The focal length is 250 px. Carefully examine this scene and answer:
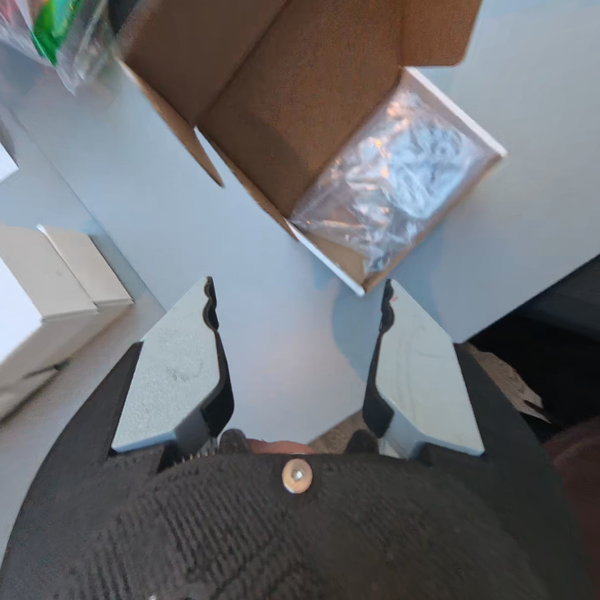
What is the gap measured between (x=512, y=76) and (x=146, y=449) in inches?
14.73

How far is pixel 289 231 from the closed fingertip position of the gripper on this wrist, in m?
0.068

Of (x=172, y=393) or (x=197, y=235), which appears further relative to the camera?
(x=197, y=235)

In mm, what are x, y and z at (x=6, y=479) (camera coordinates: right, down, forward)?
(-441, 270, 379)

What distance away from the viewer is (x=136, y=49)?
0.342 ft

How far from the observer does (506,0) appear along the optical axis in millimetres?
226

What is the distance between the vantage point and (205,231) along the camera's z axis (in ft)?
0.948

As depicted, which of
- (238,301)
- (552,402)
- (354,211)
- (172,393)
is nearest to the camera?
(172,393)

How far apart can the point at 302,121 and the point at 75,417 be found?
0.690ft

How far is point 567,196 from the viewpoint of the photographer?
0.233 m

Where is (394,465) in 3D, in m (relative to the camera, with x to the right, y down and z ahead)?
(0.019, 0.034, 0.051)

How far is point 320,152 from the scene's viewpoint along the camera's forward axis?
21.3 cm

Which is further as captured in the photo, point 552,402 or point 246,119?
point 552,402

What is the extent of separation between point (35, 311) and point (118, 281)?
0.104 meters

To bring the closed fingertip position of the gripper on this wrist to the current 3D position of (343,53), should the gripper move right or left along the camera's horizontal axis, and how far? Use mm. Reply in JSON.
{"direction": "right", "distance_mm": 29}

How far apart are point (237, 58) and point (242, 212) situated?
154 millimetres

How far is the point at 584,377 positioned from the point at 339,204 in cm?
35.1

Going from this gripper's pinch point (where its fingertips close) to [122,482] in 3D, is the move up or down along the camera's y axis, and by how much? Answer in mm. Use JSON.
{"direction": "down", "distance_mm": 53}

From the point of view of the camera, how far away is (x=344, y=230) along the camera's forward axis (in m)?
0.239

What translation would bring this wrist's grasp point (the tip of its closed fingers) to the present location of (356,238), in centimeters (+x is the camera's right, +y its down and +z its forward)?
(5.4, -4.3, 8.5)

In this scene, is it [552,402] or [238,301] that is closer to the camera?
[238,301]

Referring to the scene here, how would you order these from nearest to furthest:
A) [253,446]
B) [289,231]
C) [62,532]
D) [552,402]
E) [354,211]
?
[62,532] < [253,446] < [289,231] < [354,211] < [552,402]

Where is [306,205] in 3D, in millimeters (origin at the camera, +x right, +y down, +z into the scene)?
(6, -91, 244)

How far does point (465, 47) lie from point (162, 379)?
0.248 metres

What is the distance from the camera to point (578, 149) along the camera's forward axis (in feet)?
0.749

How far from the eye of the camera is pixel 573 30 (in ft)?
0.724

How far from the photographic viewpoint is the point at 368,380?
7.5cm
